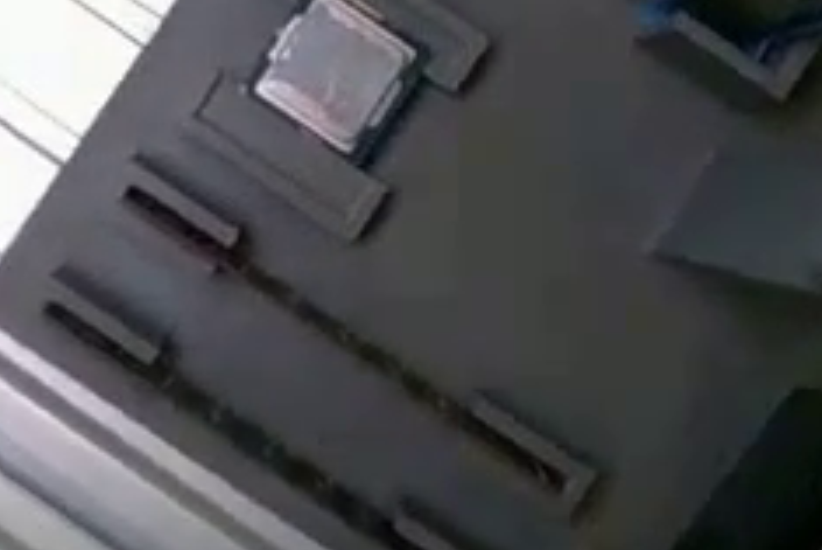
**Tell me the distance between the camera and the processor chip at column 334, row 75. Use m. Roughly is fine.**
0.36

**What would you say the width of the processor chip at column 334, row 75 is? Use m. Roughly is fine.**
0.04

